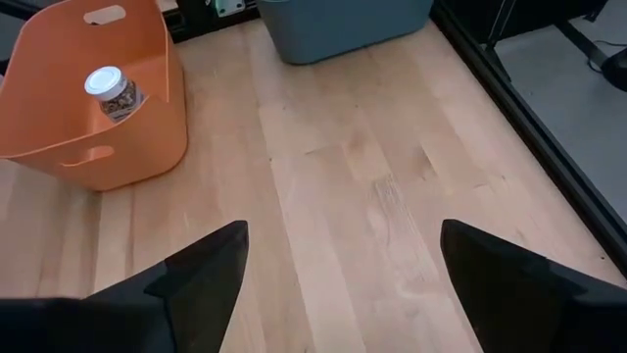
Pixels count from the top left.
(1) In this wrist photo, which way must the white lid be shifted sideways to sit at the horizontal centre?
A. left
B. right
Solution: B
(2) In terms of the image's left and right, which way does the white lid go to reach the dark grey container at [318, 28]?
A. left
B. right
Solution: B
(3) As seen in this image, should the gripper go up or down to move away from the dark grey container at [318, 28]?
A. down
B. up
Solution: A
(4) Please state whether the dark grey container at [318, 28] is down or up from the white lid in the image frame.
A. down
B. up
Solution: B
